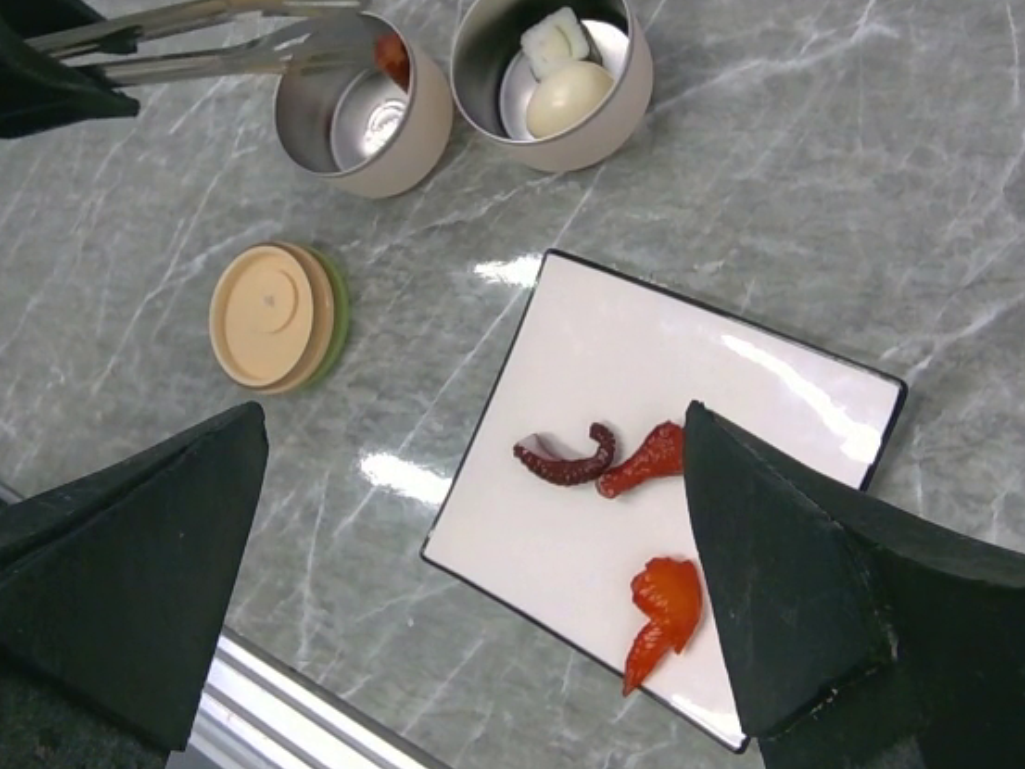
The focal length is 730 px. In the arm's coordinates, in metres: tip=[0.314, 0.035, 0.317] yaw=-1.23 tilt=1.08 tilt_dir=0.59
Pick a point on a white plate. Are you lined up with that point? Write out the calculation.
White plate: pixel (612, 349)
Spot straight below the gripper: (718, 431)
Offset right in the picture ≈ -0.057 m
Offset up in the picture ≈ 0.050 m
Picture right, in the arm's axes = (cos(yaw), sin(yaw)) = (cos(-1.23), sin(-1.23)) = (0.334, -0.942)
Picture up, in the arm's axes = (-sin(yaw), cos(yaw)) = (0.942, 0.334)
Move = offset right × picture right + offset up × picture up = -0.057 × (0.334, -0.942) + 0.050 × (0.942, 0.334) = (0.028, 0.070) m
Goal = tip + move = (0.314, 0.035) + (0.028, 0.070) = (0.342, 0.105) m
Length of the move = √(0.028² + 0.070²) = 0.075 m
Lined up (within 0.02 m)? 0.075 ≥ 0.02, so no
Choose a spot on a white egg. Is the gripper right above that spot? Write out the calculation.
White egg: pixel (579, 86)
Spot straight below the gripper: (718, 431)
Offset right in the picture ≈ -0.065 m
Offset up in the picture ≈ 0.207 m
Picture right, in the arm's axes = (cos(yaw), sin(yaw)) = (cos(-1.23), sin(-1.23)) = (0.334, -0.942)
Picture up, in the arm's axes = (-sin(yaw), cos(yaw)) = (0.942, 0.334)
Move = offset right × picture right + offset up × picture up = -0.065 × (0.334, -0.942) + 0.207 × (0.942, 0.334) = (0.173, 0.130) m
Goal = tip + move = (0.314, 0.035) + (0.173, 0.130) = (0.487, 0.165) m
Length of the move = √(0.173² + 0.130²) = 0.216 m
Lined up (within 0.02 m)? 0.216 ≥ 0.02, so no
